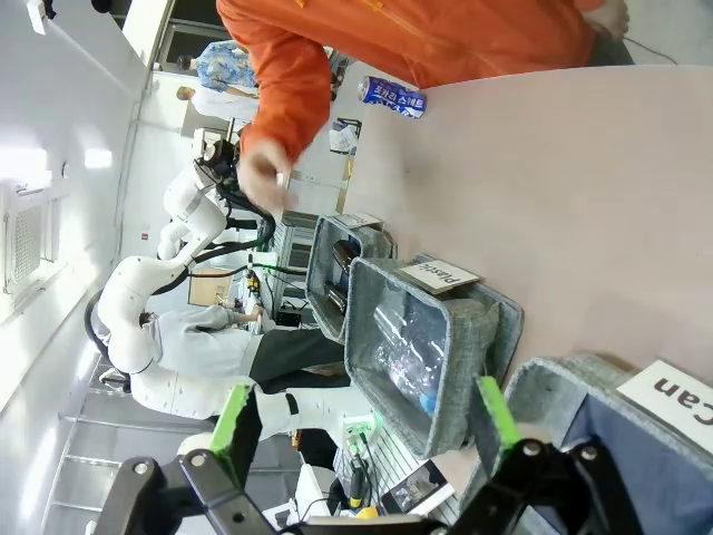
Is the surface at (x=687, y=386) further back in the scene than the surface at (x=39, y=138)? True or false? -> False.
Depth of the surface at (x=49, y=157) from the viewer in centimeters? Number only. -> 249.2
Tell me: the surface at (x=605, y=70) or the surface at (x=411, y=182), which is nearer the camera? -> surface at (x=605, y=70)
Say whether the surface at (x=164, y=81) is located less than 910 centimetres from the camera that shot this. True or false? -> True.
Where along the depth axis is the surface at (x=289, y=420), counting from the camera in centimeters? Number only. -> 99.0
